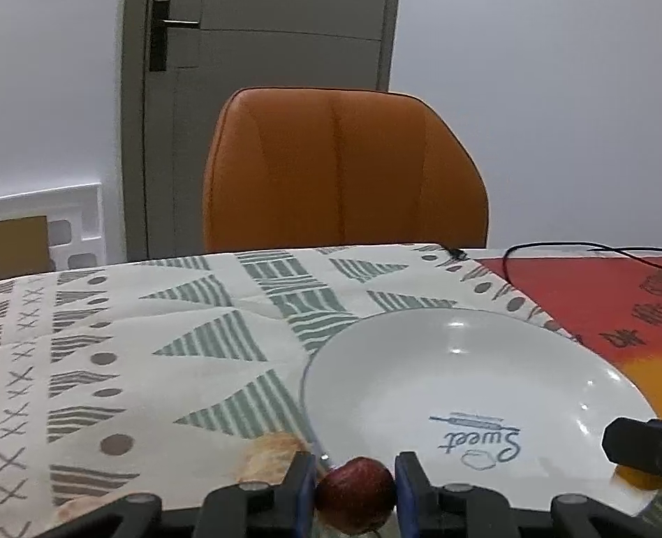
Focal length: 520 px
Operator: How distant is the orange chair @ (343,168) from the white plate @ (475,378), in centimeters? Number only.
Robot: 55.3
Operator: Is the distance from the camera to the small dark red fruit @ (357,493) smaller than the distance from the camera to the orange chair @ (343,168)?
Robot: yes
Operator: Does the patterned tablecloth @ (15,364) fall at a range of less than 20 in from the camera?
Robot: yes
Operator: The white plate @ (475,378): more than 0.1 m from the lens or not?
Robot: yes
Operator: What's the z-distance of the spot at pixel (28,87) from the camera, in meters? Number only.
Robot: 1.336
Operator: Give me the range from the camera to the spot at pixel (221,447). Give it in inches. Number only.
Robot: 10.4
